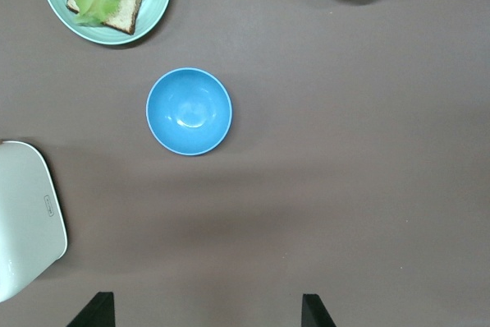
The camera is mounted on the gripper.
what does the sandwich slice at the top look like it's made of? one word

bread

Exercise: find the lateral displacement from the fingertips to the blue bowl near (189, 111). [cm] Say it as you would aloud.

Left six centimetres.

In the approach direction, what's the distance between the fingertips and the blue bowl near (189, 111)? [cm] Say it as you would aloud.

Thirty-nine centimetres.

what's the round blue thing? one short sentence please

it's a small, empty bowl.

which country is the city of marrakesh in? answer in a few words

it's in morocco

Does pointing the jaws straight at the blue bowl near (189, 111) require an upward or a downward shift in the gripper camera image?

Up.

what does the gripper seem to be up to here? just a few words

maybe handling food and dishes

